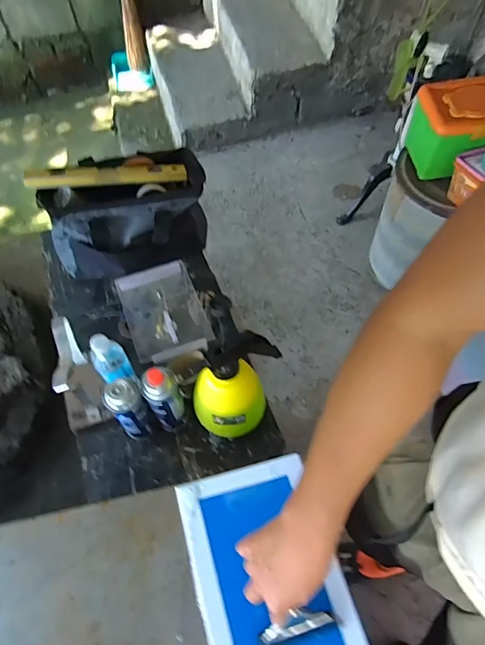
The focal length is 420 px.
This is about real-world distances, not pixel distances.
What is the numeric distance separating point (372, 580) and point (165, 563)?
2.923 feet

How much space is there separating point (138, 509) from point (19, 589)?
7.87 inches

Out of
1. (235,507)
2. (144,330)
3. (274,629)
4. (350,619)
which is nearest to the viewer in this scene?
(274,629)

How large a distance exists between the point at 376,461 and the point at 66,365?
0.634m

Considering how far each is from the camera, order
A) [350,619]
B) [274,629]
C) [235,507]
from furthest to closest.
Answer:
[235,507], [350,619], [274,629]

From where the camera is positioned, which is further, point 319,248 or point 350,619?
point 319,248

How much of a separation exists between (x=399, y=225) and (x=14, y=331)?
1.422 m

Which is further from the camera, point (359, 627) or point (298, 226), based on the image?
point (298, 226)

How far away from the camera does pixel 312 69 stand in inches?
83.68

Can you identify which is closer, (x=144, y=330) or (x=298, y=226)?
(x=144, y=330)

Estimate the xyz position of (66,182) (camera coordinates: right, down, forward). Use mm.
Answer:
(-424, -318, 1042)

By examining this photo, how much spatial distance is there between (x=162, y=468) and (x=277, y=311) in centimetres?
100.5

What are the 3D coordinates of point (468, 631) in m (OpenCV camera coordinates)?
(0.287, 0.400, 0.504)

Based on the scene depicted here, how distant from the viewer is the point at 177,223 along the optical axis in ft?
3.526

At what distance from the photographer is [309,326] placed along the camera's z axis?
1.693m

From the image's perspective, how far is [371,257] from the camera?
1786 mm

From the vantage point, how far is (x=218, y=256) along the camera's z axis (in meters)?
1.866

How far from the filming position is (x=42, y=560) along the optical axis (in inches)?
22.53

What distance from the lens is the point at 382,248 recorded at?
1.675 metres

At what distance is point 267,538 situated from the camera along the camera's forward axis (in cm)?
42.7

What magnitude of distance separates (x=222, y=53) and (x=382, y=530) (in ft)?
8.606

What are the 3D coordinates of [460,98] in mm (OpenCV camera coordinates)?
(615, -616, 1343)

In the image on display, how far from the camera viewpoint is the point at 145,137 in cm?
262.9
